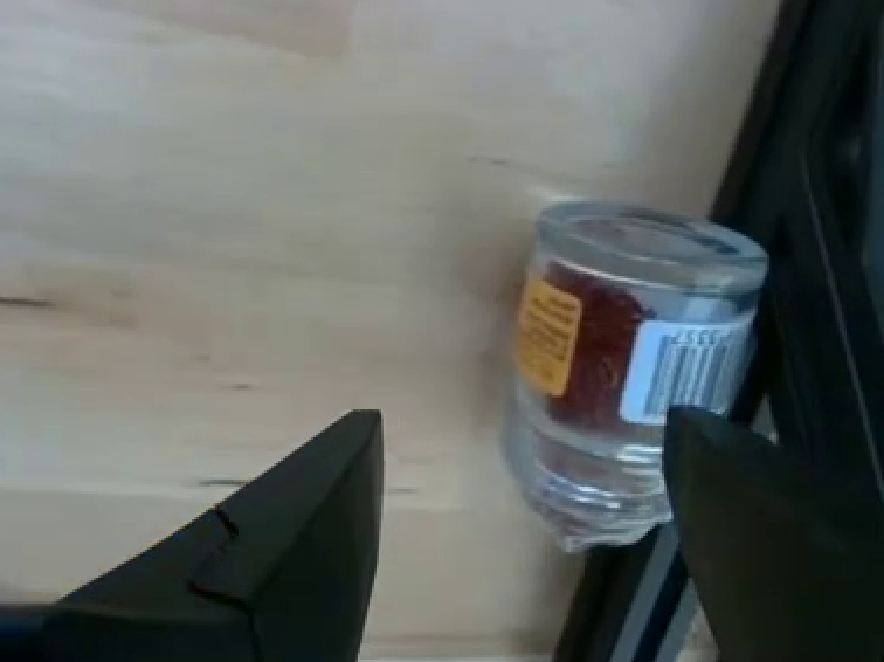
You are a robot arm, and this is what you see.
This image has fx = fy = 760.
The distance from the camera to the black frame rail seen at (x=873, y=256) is 13.2 cm.
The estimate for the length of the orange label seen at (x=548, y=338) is 1.9 cm.
